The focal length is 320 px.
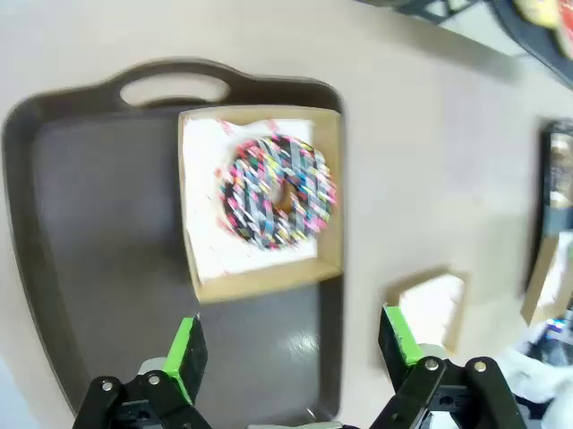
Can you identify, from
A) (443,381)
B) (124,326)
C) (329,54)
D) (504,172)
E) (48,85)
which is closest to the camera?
(443,381)

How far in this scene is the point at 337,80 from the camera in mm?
293

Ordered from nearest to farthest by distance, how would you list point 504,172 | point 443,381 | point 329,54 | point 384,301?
point 443,381 < point 329,54 < point 384,301 < point 504,172

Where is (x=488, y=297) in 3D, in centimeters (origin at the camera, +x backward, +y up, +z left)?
(-46.4, -13.3, -34.3)

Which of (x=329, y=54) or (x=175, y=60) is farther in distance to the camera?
(x=329, y=54)

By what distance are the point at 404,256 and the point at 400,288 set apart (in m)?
0.041

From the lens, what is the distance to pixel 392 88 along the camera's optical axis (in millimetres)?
319

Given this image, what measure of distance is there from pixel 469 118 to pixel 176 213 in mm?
381

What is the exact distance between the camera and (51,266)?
22.0 centimetres

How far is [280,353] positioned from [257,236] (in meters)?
0.148

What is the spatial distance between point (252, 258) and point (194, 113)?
0.132 metres

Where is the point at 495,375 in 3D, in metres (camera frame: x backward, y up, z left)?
(-0.077, -0.049, -0.065)

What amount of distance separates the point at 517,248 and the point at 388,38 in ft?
1.429

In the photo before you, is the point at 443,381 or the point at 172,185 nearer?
the point at 443,381

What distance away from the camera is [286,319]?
1.022 ft

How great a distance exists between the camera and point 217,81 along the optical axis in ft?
0.802

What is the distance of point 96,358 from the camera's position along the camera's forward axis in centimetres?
24.4

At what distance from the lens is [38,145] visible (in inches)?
7.98

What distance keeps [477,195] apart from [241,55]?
0.361 m

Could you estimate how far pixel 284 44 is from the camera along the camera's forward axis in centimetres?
26.7

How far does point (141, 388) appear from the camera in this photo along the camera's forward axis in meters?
0.083

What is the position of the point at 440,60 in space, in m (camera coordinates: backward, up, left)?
(-0.341, 0.200, -0.195)

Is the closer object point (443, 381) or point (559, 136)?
point (443, 381)
